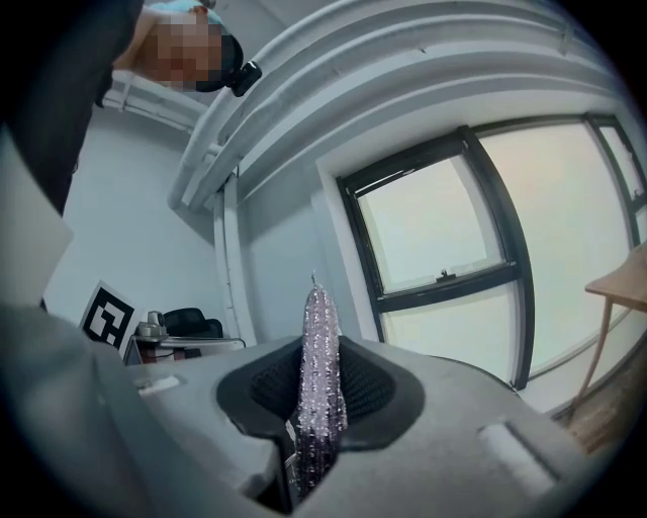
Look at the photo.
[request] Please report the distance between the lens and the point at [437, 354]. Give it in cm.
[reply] Maybe 73.8 cm.
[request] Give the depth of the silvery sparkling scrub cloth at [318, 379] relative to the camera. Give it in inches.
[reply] 2.7 in or so.
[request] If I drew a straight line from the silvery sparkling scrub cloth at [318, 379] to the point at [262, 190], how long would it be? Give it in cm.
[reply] Just about 121.3 cm.
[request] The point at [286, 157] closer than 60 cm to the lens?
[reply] no
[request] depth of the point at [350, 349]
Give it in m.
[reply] 0.082 m.
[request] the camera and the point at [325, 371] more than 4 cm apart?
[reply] yes
